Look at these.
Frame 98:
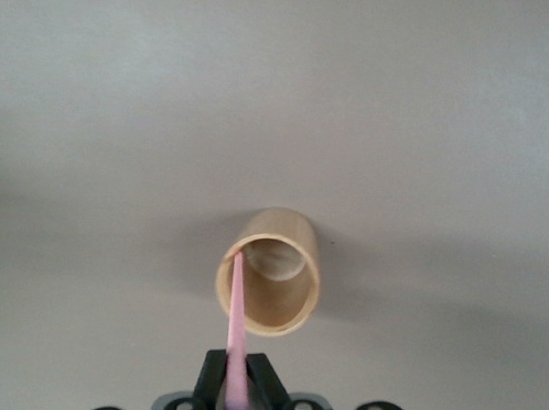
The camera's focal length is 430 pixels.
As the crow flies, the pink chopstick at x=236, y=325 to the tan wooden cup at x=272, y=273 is 10.1 in.
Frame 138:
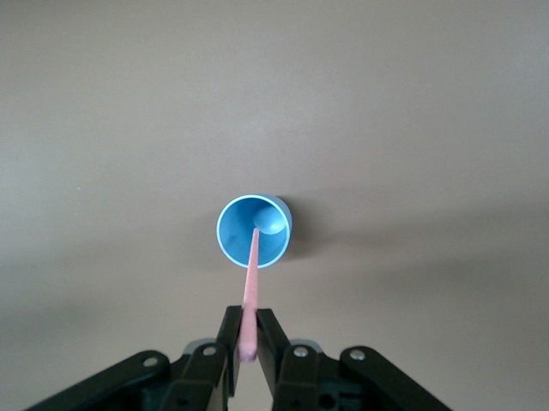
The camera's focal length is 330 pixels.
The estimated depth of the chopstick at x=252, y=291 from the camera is 7.0 in.
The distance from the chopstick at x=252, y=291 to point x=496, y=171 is 14.5 in.
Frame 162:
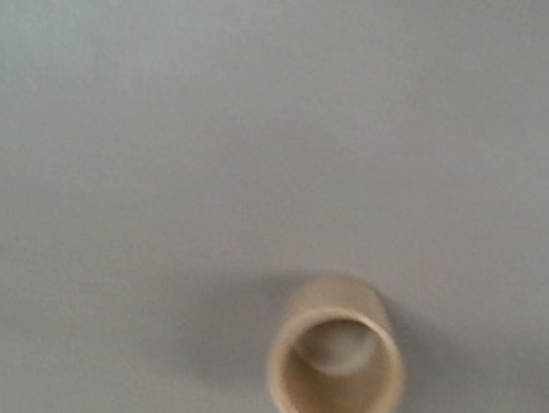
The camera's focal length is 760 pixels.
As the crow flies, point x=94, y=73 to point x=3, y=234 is 5.5 in.
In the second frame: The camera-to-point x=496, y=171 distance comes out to 15.8 in.
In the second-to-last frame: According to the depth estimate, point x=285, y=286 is 18.2 in from the camera.
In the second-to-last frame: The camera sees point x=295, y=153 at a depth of 17.1 in.
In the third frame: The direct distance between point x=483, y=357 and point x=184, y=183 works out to 10.3 in.
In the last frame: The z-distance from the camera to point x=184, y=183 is 22.4 in.
